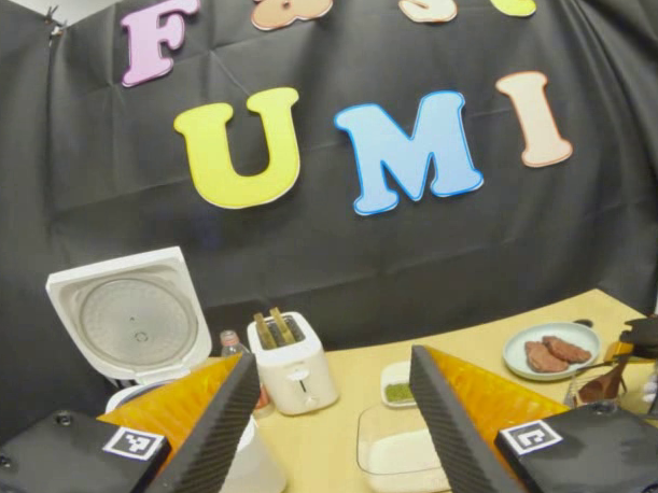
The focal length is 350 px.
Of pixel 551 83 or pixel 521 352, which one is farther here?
pixel 551 83

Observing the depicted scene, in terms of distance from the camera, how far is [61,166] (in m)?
0.893

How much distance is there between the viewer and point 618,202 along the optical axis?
0.849 metres

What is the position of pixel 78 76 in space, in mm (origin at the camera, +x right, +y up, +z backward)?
(-923, 653, -852)

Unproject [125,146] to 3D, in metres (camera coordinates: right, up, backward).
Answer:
(-0.642, 0.332, -0.900)

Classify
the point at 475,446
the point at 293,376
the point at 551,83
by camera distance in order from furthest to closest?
the point at 551,83 > the point at 293,376 > the point at 475,446

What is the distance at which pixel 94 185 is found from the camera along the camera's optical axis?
912 mm

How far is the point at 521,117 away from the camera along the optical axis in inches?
32.82

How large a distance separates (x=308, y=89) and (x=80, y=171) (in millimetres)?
812

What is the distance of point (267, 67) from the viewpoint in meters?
0.870

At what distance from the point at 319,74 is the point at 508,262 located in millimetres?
841

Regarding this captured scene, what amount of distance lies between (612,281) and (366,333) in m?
0.849

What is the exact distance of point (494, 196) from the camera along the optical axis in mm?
895

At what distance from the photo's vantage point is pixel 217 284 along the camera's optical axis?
97.0 cm

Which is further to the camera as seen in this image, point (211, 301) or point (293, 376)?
point (211, 301)

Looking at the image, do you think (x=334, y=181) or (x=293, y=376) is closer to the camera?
(x=293, y=376)

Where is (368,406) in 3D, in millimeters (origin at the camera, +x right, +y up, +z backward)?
(80, -379, -640)

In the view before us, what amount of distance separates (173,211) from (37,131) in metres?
0.652

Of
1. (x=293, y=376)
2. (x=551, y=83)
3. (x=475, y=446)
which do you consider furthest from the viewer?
(x=551, y=83)

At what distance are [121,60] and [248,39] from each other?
47.1 centimetres

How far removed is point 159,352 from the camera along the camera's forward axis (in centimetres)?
59.2

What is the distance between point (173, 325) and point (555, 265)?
1045 mm

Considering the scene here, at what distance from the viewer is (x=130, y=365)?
1.873 ft
